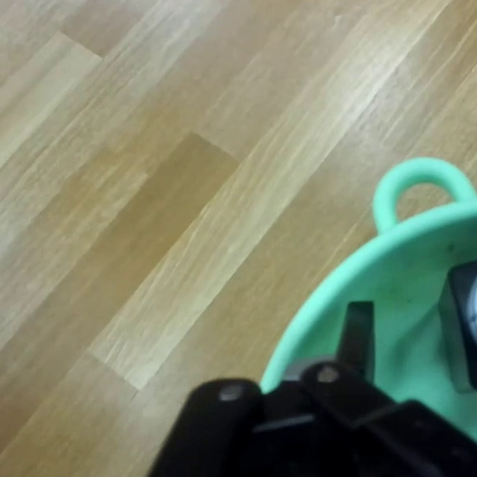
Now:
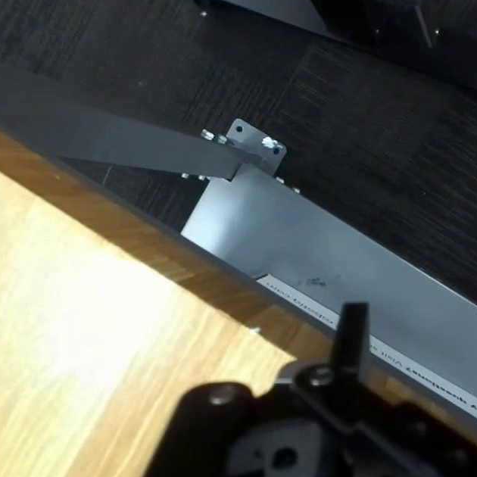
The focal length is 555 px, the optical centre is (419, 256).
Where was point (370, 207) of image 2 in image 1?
hidden
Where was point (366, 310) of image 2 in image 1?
on the gripper
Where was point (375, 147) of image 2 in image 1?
hidden
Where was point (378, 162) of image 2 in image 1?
hidden
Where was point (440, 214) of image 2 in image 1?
out of view
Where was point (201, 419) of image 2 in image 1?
on the gripper
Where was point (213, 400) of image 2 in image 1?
on the gripper
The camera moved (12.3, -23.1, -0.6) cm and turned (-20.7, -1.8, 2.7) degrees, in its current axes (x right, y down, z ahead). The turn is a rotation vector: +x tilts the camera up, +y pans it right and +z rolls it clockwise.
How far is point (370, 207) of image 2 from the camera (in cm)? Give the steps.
In image 1: hidden, so can't triangulate
Estimated depth ≈ 94.2 cm
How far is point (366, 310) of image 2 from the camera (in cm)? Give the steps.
In image 1: it moves with the camera, so can't triangulate
Estimated depth ≈ 14.6 cm
